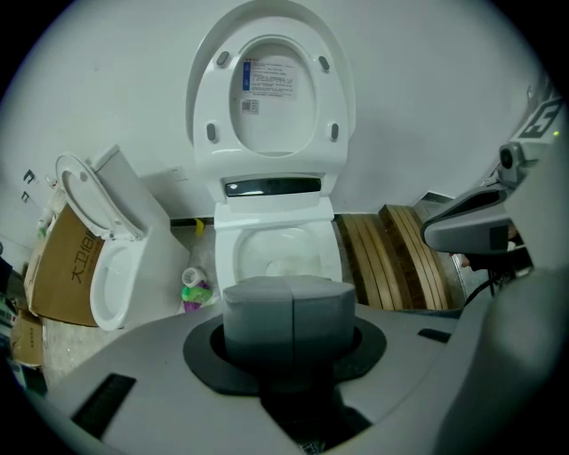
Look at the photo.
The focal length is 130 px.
Query: Checking: how far is the spot at pixel x=245, y=166 from my camera right now (cm)? Just the number.
Result: 32.0
Query: what's the gap in depth from the spot at pixel x=167, y=296 to the spot at pixel x=342, y=260
In cm, please. Just the number.
Result: 32.2
Query: depth from camera for the spot at pixel x=258, y=108
In cm, please. Just the number.
Result: 28.9
